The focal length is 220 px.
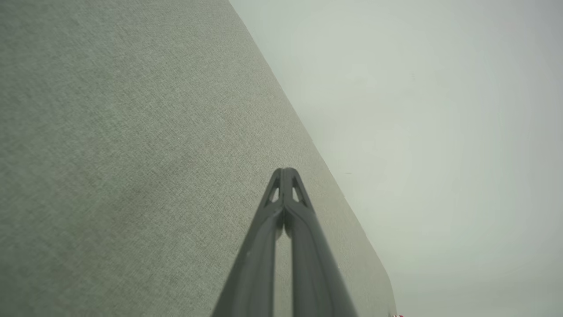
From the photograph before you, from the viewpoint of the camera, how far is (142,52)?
0.532 feet

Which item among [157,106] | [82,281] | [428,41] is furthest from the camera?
[428,41]

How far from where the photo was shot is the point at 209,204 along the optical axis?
6.61 inches

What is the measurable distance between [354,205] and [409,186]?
185 millimetres

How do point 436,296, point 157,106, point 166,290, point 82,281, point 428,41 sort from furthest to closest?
point 436,296 → point 428,41 → point 157,106 → point 166,290 → point 82,281

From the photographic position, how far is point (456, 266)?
2.631 ft

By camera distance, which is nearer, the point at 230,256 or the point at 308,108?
the point at 230,256

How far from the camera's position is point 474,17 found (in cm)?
41.6

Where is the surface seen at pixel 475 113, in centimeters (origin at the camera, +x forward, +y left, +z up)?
(51.2, -49.0, 9.7)

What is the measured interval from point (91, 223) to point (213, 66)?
176 mm

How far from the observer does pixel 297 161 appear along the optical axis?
31.0 cm

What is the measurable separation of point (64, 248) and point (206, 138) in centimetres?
11.3

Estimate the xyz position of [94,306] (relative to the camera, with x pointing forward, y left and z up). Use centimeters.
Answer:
(10.2, 9.4, -7.9)

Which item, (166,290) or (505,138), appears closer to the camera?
(166,290)

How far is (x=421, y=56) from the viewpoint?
0.475 metres

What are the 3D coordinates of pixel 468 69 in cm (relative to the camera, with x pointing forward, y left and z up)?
(46.7, -43.3, 19.0)

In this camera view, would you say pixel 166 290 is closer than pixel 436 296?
Yes

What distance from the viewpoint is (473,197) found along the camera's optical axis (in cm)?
63.4

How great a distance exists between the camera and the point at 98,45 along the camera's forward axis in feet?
0.449

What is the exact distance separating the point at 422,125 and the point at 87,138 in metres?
0.659

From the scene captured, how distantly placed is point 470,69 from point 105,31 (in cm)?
65.4

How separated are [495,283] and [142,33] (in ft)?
4.221

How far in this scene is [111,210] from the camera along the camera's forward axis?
0.117 meters
